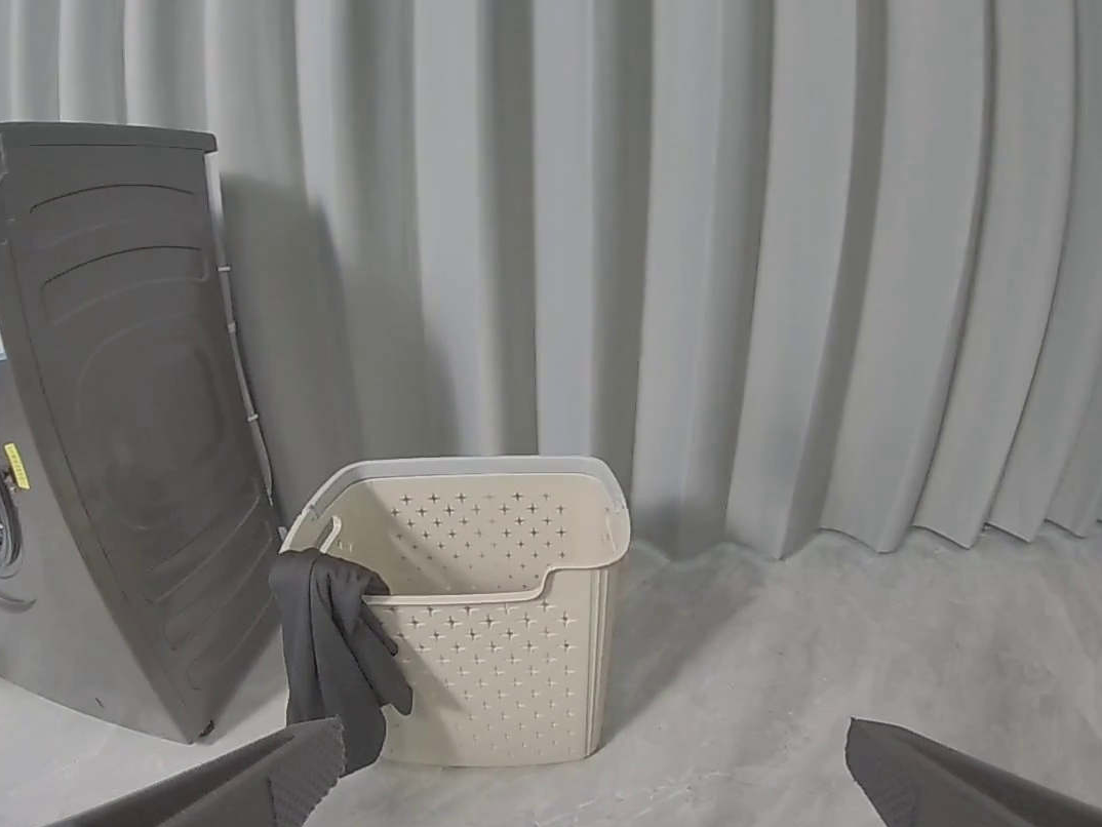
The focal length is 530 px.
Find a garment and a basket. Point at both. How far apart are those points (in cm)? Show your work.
Garment: at (344, 670), depth ≈ 48.3 cm
Basket: at (494, 555), depth ≈ 78.3 cm
Difference across the image ≈ 12.5 cm
Depth difference = 78.3 − 48.3 = 30.0 cm
Distance = √(difference across the image² + depth difference²) = √(12.5² + 30.0²) = 32.5 cm
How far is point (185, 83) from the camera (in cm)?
70.3
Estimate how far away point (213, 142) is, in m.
0.628
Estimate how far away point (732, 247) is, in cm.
82.1
